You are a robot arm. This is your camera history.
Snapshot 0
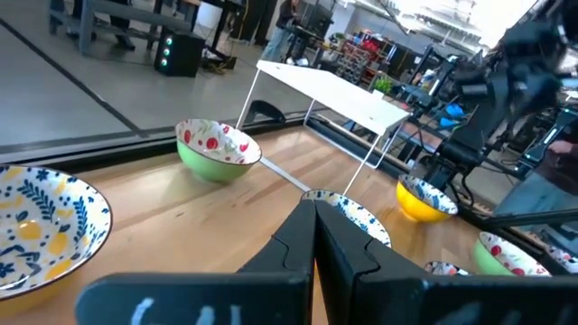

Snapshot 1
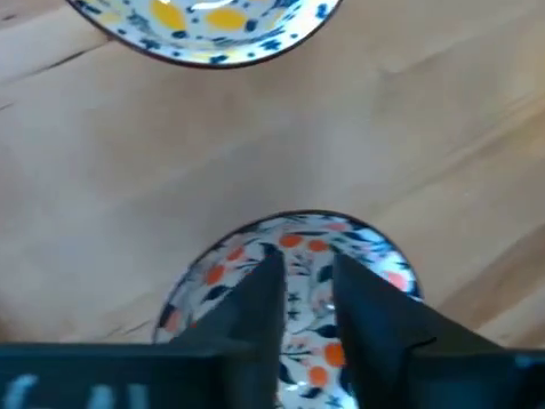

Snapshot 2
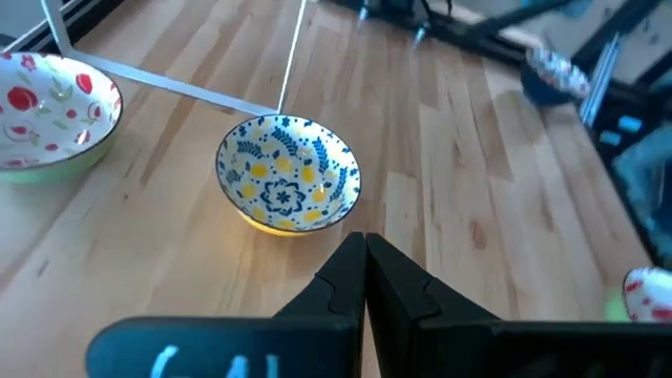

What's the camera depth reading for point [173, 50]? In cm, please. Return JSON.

{"estimate_cm": 40}

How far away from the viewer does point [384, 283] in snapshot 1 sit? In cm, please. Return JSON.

{"estimate_cm": 8}

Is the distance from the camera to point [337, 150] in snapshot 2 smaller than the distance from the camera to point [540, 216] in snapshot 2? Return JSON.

{"estimate": true}

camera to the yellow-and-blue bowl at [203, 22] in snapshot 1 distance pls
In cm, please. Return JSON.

{"estimate_cm": 18}

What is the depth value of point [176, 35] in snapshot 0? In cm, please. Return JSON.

{"estimate_cm": 316}

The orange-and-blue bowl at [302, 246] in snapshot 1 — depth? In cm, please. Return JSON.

{"estimate_cm": 16}

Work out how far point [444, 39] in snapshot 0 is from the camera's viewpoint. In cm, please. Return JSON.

{"estimate_cm": 376}

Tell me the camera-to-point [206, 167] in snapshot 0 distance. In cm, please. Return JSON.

{"estimate_cm": 36}

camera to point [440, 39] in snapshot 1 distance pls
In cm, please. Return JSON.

{"estimate_cm": 21}

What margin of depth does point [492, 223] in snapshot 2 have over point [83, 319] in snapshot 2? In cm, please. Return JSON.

{"estimate_cm": 16}

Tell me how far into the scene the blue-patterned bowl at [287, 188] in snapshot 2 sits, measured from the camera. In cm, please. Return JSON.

{"estimate_cm": 32}

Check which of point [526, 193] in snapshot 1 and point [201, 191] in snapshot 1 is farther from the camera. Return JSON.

{"estimate": "point [526, 193] in snapshot 1"}

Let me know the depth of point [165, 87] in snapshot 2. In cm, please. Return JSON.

{"estimate_cm": 36}

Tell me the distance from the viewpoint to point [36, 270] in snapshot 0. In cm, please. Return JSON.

{"estimate_cm": 21}

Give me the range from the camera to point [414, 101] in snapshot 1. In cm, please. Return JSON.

{"estimate_cm": 21}

